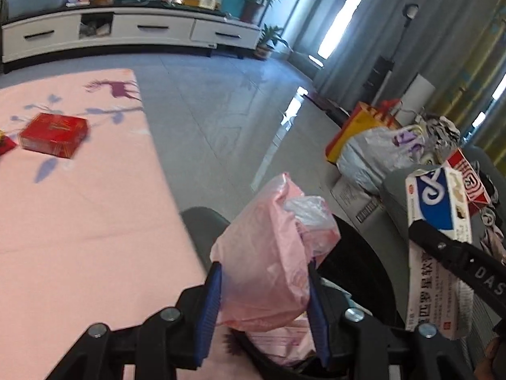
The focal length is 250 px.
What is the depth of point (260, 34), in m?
1.84
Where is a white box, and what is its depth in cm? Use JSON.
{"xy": [440, 299], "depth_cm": 13.4}
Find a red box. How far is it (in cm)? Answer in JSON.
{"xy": [58, 136], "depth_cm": 22.0}
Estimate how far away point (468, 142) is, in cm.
121.9
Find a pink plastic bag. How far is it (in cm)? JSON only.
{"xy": [265, 251], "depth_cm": 10.1}
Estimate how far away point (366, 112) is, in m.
1.11
